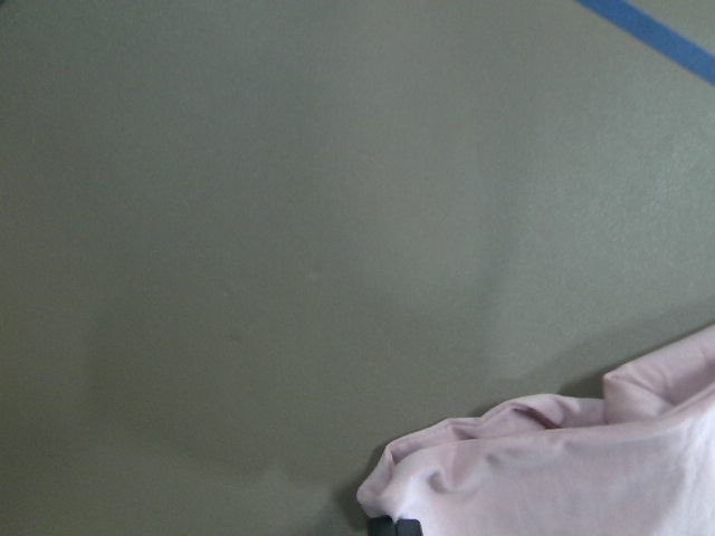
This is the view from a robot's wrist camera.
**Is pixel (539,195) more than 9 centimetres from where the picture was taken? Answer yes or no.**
Yes.

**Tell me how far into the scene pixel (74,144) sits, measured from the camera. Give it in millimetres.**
Roughly 177 millimetres from the viewpoint.

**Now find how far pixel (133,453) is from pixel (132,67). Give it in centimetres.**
About 13.1 centimetres, straight-line.

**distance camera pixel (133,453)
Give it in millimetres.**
169 millimetres or so.

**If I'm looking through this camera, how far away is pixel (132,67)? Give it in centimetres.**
Close to 18.1 centimetres.

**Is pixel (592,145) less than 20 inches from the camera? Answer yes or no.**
Yes.

